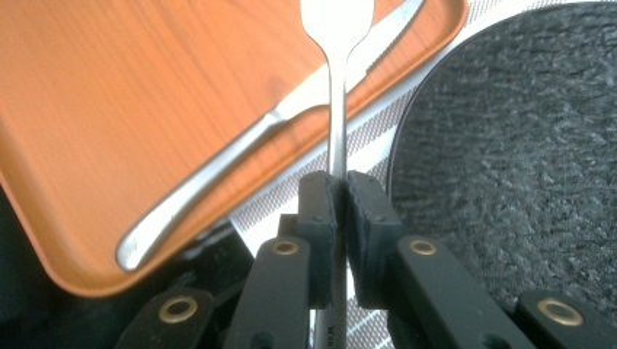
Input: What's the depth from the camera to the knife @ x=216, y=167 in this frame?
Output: 16.9 cm
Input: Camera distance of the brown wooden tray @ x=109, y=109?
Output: 18.7 cm
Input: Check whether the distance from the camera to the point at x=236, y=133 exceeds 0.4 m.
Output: No
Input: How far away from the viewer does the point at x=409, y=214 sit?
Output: 14.1 cm
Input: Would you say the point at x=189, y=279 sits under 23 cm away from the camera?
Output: Yes
